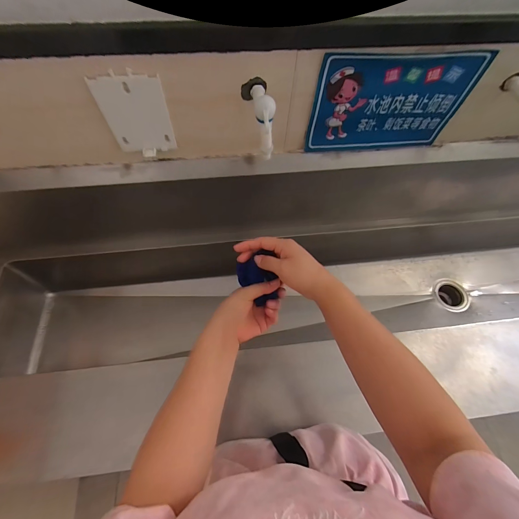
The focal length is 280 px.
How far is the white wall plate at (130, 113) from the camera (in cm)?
51.6
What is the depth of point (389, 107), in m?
0.558
